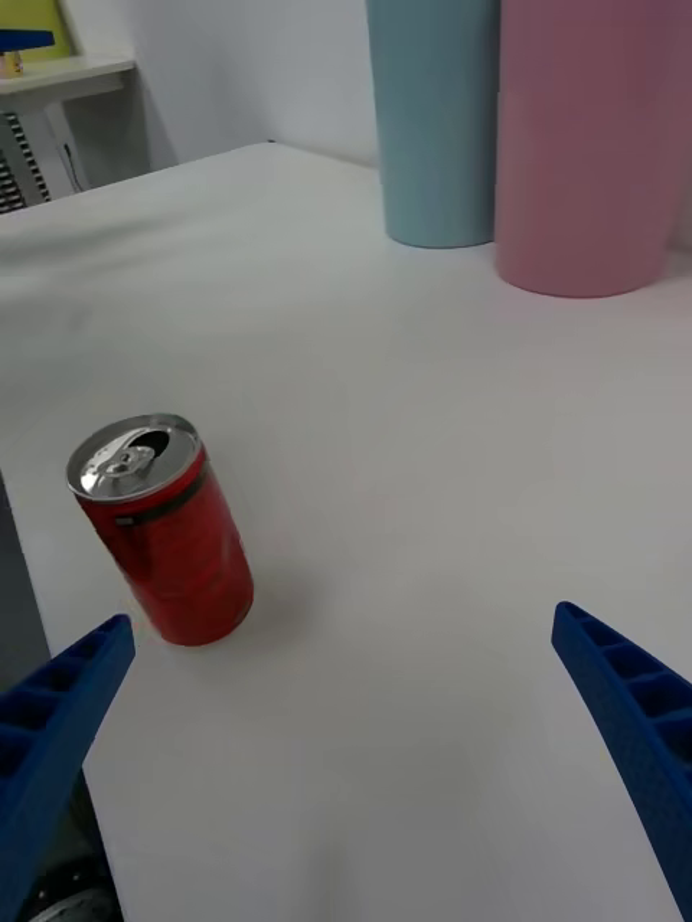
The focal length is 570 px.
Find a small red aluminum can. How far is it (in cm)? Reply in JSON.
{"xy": [163, 532], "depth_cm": 21.5}
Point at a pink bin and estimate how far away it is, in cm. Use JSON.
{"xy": [594, 140], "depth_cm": 40.2}
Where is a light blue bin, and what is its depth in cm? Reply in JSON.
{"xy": [436, 117], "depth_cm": 51.2}
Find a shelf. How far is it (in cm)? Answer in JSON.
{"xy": [59, 71], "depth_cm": 150.6}
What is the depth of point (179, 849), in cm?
20.2
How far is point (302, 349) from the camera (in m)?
0.467
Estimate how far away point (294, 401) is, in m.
0.411
